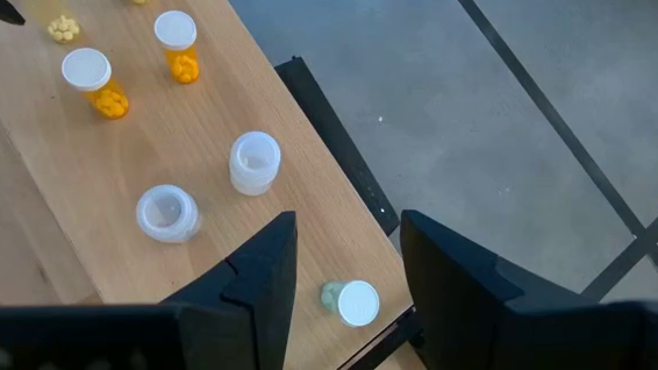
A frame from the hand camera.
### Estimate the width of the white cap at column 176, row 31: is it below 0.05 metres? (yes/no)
yes

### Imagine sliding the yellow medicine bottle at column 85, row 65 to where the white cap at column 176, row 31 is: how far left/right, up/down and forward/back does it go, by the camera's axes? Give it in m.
0.046 metres right; 0.030 metres up; 0.027 metres forward

